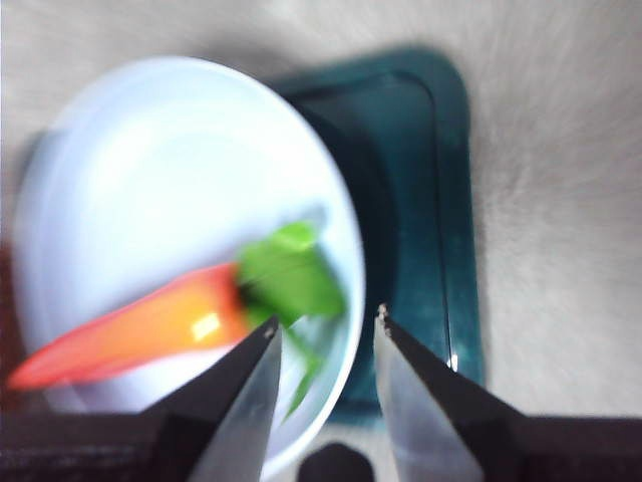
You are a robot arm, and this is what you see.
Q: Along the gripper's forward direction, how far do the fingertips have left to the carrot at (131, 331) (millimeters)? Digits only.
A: 75
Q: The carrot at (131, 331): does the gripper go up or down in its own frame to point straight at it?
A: down
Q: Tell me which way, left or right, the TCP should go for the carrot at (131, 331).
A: left
